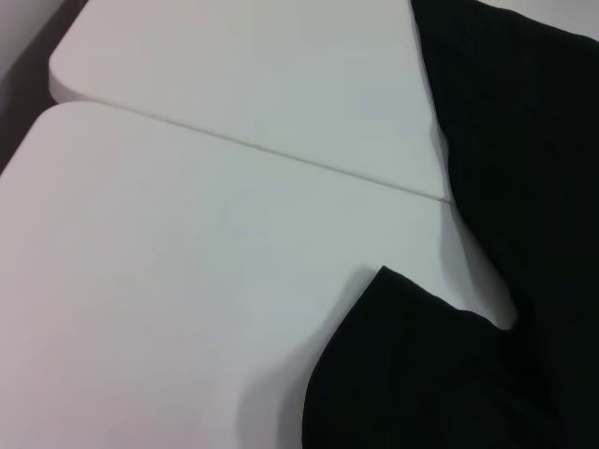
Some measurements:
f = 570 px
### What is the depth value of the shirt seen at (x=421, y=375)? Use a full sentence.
The picture puts the shirt seen at (x=421, y=375) at a depth of 27.1 cm.

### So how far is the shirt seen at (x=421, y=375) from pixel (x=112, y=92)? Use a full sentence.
Between the shirt seen at (x=421, y=375) and pixel (x=112, y=92), the distance is 23.4 cm.

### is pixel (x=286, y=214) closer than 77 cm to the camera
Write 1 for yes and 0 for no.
1

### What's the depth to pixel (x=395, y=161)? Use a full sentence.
From the look of it, pixel (x=395, y=161) is 37.7 cm from the camera.

